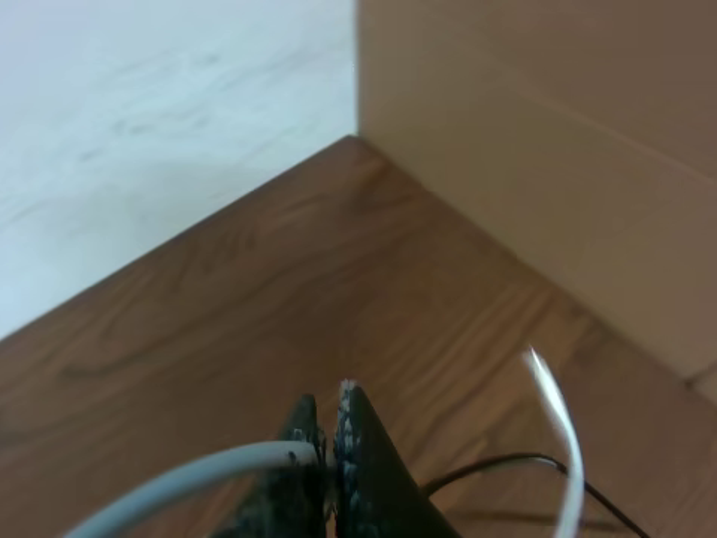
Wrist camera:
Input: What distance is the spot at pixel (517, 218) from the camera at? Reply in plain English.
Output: Maybe 0.458 metres.
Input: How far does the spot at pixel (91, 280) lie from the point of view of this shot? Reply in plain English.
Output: Maybe 0.452 metres.
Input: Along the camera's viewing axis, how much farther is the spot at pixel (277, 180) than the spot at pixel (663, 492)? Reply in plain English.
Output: About 0.183 metres.
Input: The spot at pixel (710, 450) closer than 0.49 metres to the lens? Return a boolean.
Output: true
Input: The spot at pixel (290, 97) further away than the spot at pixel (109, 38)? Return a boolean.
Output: true
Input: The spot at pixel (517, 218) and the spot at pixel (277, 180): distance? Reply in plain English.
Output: Approximately 0.259 metres.
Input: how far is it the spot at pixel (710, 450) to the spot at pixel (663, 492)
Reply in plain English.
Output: Around 0.053 metres.
